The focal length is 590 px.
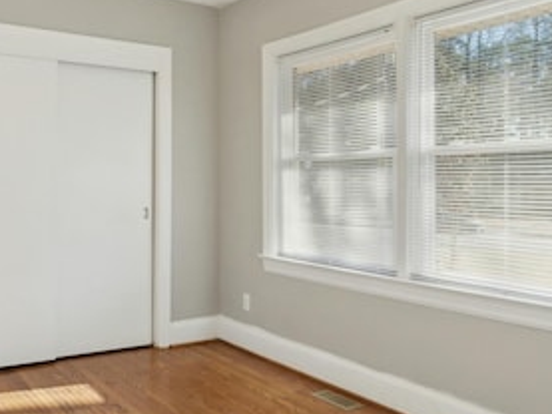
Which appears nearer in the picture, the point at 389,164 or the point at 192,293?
the point at 389,164

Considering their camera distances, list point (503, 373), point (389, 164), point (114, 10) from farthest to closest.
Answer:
point (114, 10), point (389, 164), point (503, 373)

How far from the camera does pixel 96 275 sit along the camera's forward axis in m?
4.08

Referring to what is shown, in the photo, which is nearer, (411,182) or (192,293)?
(411,182)

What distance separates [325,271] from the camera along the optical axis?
3.74 m

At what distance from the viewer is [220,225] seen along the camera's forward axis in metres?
4.65

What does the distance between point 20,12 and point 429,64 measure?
2519 mm

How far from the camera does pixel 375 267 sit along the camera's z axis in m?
3.52

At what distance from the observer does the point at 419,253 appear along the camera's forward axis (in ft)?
10.7

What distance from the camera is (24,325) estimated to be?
369cm

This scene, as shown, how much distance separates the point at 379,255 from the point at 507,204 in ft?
2.67

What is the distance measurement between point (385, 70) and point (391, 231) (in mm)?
903

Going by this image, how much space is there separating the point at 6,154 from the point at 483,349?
293 cm

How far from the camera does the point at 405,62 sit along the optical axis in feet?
10.6

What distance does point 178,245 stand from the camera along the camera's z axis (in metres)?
4.44

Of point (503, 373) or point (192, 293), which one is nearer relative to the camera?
point (503, 373)

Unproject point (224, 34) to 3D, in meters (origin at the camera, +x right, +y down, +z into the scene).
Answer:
(-0.42, -1.35, 4.56)

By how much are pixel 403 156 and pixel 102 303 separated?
2309 millimetres

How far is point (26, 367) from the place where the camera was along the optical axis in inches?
146

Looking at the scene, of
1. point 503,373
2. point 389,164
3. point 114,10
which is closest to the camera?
point 503,373

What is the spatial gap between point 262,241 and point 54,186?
59.2 inches

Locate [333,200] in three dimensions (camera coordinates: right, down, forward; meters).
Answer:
(0.34, -0.05, 3.78)

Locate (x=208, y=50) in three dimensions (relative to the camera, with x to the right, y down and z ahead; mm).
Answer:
(-549, -1233, 4565)
